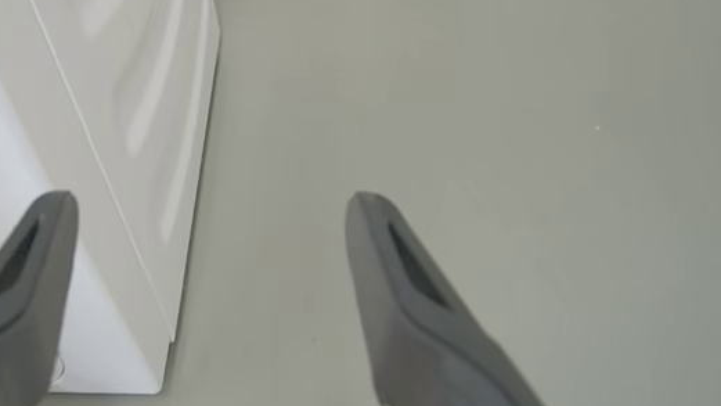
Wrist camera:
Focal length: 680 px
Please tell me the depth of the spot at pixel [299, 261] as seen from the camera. 54.4 cm
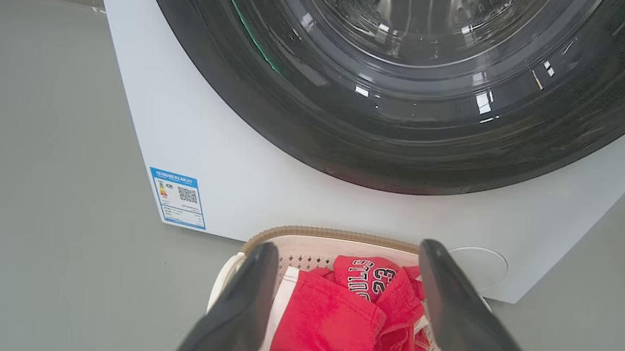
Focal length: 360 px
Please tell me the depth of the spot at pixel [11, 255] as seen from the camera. 46.2 cm
